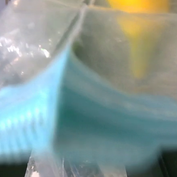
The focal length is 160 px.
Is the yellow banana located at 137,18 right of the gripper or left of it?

right

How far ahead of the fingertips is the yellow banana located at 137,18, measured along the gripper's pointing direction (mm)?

37 millimeters

